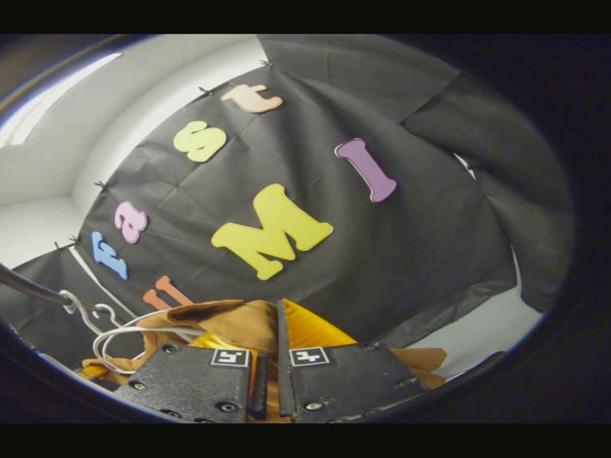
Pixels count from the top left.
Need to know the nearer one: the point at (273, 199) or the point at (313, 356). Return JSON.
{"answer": "point at (313, 356)"}

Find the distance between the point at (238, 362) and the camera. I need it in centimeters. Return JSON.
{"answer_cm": 6.3}

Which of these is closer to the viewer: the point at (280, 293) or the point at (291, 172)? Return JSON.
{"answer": "point at (291, 172)"}

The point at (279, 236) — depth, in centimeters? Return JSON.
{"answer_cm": 80.7}

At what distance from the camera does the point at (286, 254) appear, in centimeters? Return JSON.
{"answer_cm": 82.7}

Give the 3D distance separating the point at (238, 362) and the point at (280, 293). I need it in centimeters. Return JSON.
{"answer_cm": 88.5}

